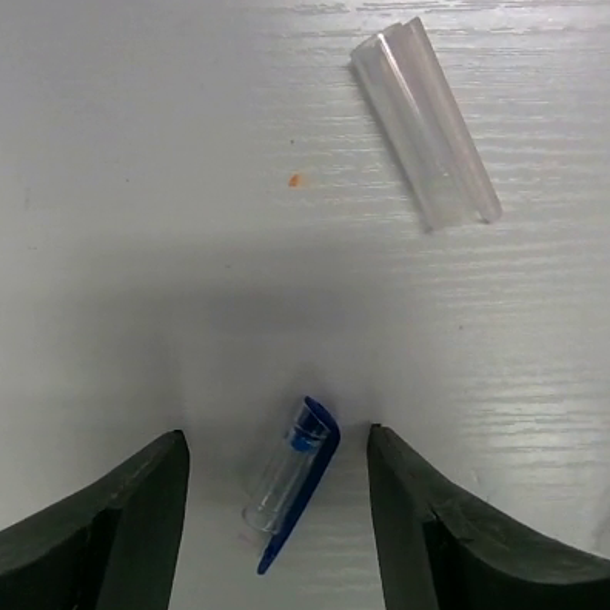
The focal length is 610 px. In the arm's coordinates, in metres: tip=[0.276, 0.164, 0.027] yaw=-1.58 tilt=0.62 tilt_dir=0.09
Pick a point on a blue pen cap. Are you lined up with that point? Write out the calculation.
Blue pen cap: at (293, 453)
Going straight down, the gripper lands at: (278, 441)
Offset right in the picture: about 0.004 m
Offset up in the picture: about -0.004 m
Picture right, in the arm's axes = (cos(yaw), sin(yaw)) = (cos(-1.58), sin(-1.58)) = (-0.009, -1.000)
Picture up, in the arm's axes = (-sin(yaw), cos(yaw)) = (1.000, -0.009)
Move = offset right * picture right + offset up * picture up = 0.004 * (-0.009, -1.000) + (-0.004) * (1.000, -0.009) = (-0.004, -0.004) m
Goal = tip + move = (0.276, 0.164) + (-0.004, -0.004) = (0.272, 0.160) m
Length of the move = sqrt((-0.004)^2 + (-0.004)^2) = 0.006 m
Lined up (within 0.02 m)? 0.006 < 0.02, so yes
